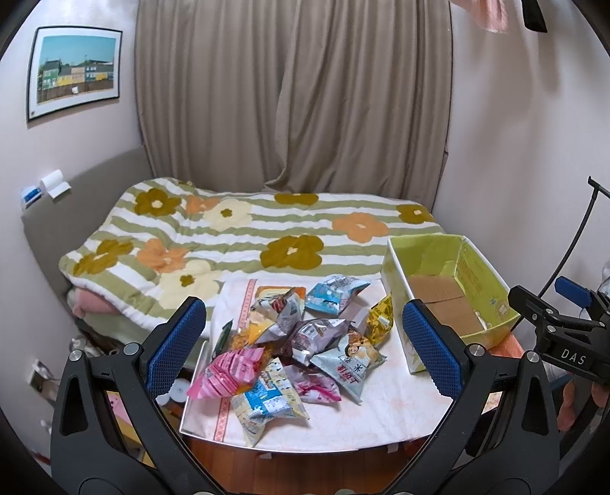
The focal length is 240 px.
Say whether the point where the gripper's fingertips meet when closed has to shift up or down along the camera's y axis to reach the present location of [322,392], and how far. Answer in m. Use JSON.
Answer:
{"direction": "down", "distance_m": 0.220}

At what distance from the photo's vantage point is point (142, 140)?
132.0 centimetres

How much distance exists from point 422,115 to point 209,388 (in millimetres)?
1672

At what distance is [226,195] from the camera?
1.459 metres

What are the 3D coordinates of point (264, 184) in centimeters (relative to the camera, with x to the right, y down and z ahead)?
(-28.9, -34.8, 157.2)

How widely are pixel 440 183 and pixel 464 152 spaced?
331 mm

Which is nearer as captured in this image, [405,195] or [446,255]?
[446,255]

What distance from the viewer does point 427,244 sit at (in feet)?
1.838

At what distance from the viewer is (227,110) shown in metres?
1.326

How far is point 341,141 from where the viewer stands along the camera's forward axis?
1439 millimetres

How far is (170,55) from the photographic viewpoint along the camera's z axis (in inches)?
41.85

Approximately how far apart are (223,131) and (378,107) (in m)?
1.024

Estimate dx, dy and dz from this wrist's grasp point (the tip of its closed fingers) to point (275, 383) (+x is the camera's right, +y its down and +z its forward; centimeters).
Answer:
(-4.6, 18.8, 16.9)

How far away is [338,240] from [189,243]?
0.692m

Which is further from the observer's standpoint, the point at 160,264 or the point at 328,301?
the point at 160,264

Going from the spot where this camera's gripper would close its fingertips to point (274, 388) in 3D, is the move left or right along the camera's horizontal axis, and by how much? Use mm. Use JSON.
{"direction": "left", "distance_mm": 46}

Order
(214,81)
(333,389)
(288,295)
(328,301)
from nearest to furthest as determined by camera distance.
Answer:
1. (333,389)
2. (288,295)
3. (328,301)
4. (214,81)

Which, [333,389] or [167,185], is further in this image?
[167,185]

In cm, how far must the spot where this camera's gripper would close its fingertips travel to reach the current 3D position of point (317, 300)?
36.0

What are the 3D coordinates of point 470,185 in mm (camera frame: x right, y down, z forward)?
(945, -286, 1086)

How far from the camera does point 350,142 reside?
1.407 meters

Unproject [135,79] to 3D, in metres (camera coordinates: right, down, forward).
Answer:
(-1.236, -1.129, 1.069)

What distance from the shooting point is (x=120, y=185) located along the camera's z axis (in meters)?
1.057

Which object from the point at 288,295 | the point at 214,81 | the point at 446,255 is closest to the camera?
the point at 288,295

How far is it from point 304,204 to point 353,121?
0.619 metres

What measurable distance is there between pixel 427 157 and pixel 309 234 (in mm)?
1004

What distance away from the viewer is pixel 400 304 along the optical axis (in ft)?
1.452
